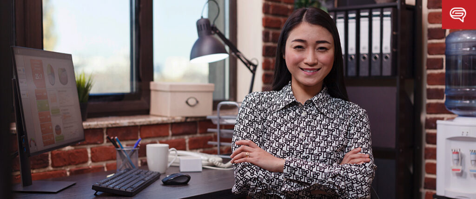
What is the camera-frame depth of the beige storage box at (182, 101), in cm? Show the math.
Edge pixels: (150, 98), (213, 100)
Real size parallel to the image plane ≈ 31.8 cm
Apparent size = √((213 - 150)² + (100 - 98)²) = 63 px
Focal length ≈ 420 px
Depth = focal length · real size / apparent size = 420 · 31.8 / 63 = 212.0 cm
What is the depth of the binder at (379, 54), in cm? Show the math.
Edge pixels: (379, 8), (378, 75)
Real size parallel to the image plane ≈ 35.6 cm
Apparent size = √((379 - 378)² + (75 - 8)²) = 67 px
Depth = focal length · real size / apparent size = 420 · 35.6 / 67 = 223.2 cm
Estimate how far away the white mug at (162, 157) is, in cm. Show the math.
Edge pixels: (146, 157), (177, 157)
Real size parallel to the image plane ≈ 12.0 cm
Apparent size = 177 - 146 = 31 px
Depth = focal length · real size / apparent size = 420 · 12.0 / 31 = 162.6 cm
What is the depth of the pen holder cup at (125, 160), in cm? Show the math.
Edge pixels: (126, 146), (126, 169)
Real size parallel to the image plane ≈ 8.6 cm
Apparent size = 169 - 146 = 23 px
Depth = focal length · real size / apparent size = 420 · 8.6 / 23 = 157.0 cm
